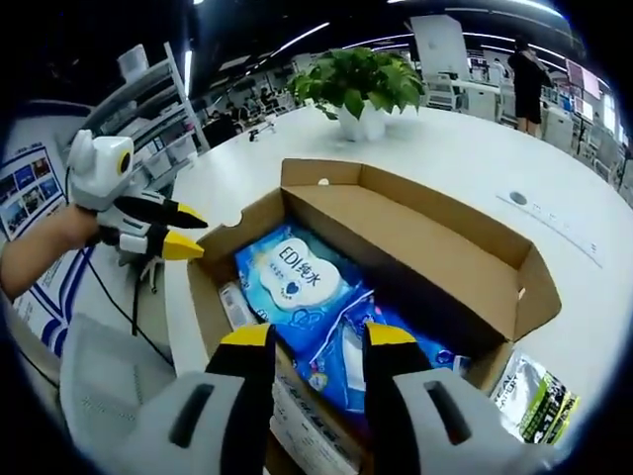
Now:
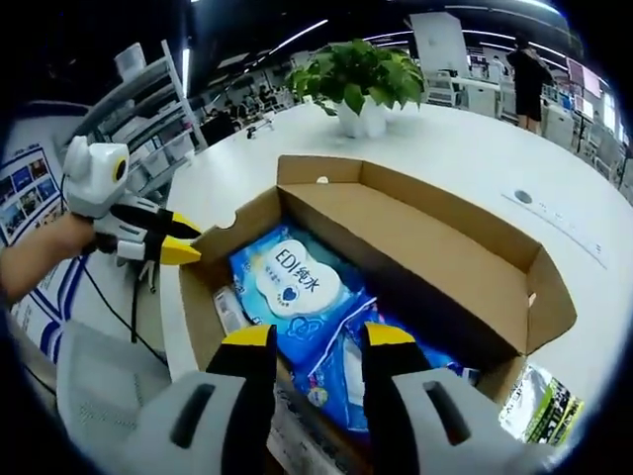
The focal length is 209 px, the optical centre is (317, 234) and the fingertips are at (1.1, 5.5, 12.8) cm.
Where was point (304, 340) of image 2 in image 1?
[305, 330]
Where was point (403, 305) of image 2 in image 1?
[399, 299]
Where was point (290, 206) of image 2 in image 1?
[293, 206]
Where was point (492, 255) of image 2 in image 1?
[486, 254]
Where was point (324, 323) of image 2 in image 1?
[325, 314]
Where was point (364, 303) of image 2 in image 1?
[362, 295]
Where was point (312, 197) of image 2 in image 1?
[313, 198]
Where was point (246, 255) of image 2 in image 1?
[251, 252]
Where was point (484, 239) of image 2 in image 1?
[478, 239]
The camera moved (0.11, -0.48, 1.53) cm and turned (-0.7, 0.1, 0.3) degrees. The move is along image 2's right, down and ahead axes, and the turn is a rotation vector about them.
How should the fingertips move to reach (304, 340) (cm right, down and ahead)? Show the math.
In image 1: (305, 330)
Lens distortion: too large to triangulate
Depth ≈ 15.9 cm
Right of the camera ≈ -1.1 cm
Down from the camera ≈ 9.0 cm
From the fingertips = (right, down, depth) - fingertips = (-1.1, 9.0, 15.9) - (1.1, 5.5, 12.8) = (-2.2, 3.5, 3.1) cm
Between the fingers? no
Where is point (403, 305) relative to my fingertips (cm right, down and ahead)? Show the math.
In image 1: (399, 299)
Lens distortion: too large to triangulate
Depth ≈ 14.3 cm
Right of the camera ≈ 6.5 cm
Down from the camera ≈ 5.4 cm
From the fingertips = (right, down, depth) - fingertips = (6.5, 5.4, 14.3) - (1.1, 5.5, 12.8) = (5.4, -0.1, 1.5) cm
Between the fingers? no
